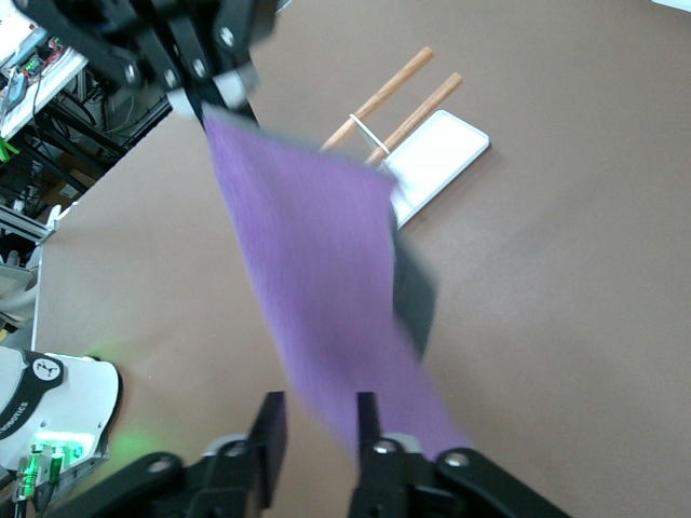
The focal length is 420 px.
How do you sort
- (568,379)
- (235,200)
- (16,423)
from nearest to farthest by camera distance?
(235,200) → (568,379) → (16,423)

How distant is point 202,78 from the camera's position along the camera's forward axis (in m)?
0.212

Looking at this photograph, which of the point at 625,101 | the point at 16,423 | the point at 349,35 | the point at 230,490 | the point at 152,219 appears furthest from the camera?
the point at 152,219

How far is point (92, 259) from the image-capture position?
91.1cm

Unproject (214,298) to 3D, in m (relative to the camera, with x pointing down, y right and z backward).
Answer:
(0.060, -0.213, -0.664)

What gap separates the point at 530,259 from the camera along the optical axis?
0.449m

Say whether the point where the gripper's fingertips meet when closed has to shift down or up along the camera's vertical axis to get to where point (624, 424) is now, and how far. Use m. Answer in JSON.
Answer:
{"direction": "down", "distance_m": 0.079}

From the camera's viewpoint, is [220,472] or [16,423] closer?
[220,472]

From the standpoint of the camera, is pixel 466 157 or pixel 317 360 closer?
pixel 317 360

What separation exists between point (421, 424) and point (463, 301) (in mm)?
260

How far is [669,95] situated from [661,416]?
13.39 inches

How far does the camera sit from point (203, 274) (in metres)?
0.702

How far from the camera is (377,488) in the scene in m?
0.093

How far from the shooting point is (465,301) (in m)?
0.464

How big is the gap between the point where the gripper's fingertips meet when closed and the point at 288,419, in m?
0.375

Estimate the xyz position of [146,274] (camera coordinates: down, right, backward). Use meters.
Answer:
(0.026, -0.381, -0.784)

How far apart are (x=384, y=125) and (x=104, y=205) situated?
738 mm

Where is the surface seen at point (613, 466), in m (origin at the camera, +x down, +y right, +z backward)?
(0.171, 0.220, -0.342)

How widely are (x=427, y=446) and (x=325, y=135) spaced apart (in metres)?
0.569

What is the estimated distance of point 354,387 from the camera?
0.211 meters

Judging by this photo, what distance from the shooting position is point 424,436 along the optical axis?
0.740 ft

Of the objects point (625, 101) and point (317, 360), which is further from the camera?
point (625, 101)

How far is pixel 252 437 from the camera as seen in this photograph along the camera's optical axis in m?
0.127

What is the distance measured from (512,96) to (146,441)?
710 mm

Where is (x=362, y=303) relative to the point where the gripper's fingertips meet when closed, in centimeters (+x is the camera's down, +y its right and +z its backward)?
(-3.8, 1.8, -4.3)

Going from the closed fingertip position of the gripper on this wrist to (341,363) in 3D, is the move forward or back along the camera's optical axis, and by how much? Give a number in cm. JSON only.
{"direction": "forward", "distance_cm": 4.5}

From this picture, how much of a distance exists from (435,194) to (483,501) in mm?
479
